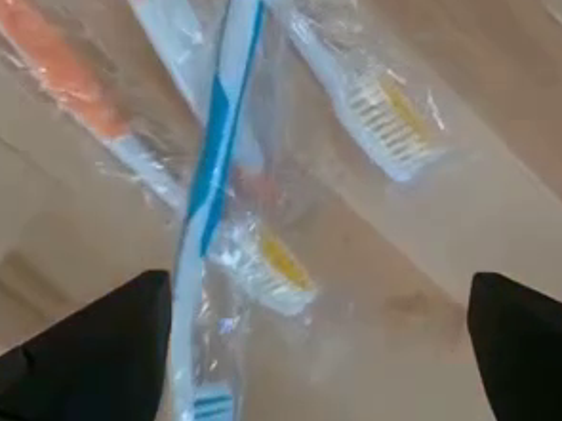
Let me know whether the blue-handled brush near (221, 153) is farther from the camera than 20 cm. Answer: no
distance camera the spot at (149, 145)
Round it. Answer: 16 cm
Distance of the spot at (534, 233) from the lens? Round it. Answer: 19 cm
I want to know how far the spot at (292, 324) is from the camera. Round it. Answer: 18 cm
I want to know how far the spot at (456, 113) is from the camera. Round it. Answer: 17 cm
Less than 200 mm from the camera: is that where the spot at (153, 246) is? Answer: yes
